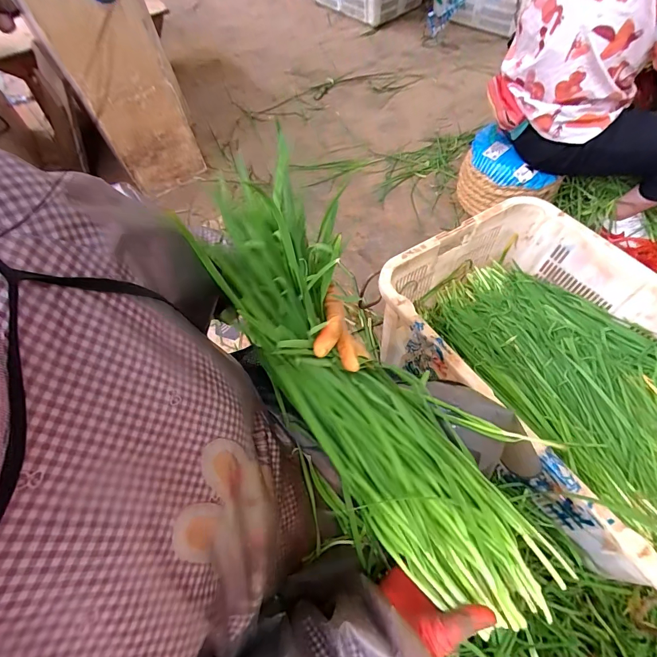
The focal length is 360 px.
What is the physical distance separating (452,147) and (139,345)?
150.5 centimetres

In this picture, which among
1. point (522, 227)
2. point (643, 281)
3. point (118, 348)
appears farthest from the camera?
point (522, 227)

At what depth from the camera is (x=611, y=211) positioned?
43.09 inches

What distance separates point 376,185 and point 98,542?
1.383 m

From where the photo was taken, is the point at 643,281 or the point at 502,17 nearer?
the point at 643,281

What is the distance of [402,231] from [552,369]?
2.334 ft

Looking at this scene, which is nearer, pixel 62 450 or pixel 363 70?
pixel 62 450

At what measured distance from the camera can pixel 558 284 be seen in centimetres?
86.9

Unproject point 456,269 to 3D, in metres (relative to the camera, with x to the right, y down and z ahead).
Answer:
(0.313, -0.145, 0.880)

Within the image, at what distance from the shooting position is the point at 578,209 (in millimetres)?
1134

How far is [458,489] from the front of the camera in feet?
1.142

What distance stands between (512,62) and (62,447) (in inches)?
48.01

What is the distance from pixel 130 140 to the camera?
4.098 feet

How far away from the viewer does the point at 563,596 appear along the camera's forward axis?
587 mm

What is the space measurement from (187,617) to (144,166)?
150.6 centimetres

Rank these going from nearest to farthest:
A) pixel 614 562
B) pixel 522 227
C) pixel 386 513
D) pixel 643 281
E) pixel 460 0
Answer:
1. pixel 386 513
2. pixel 614 562
3. pixel 643 281
4. pixel 522 227
5. pixel 460 0

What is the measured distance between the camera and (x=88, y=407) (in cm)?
20.4

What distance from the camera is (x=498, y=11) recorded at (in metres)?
1.655

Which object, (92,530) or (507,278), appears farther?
(507,278)

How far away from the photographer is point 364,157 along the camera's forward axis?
1.446 meters

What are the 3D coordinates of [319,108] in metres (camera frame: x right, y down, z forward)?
(-0.040, -0.989, 1.610)

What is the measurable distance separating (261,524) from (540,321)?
2.400 ft

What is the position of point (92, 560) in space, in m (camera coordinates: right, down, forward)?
(-0.125, 0.123, 0.190)
